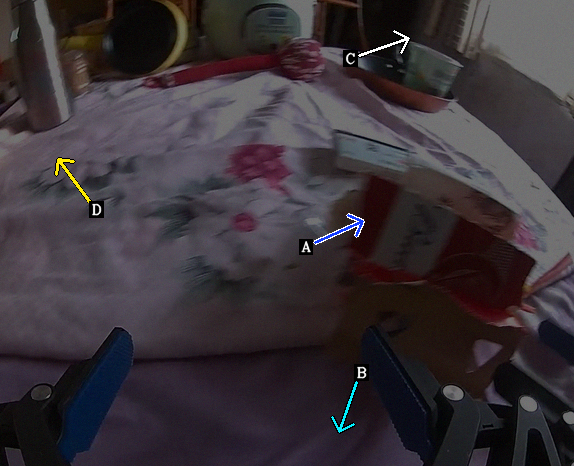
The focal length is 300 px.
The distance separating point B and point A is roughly 10.4 centimetres.
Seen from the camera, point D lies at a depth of 23.2 centimetres.
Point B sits 12.5 centimetres from the camera.
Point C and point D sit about 183.6 centimetres from each other.
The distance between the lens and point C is 139.3 centimetres.
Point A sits 14.1 centimetres from the camera.
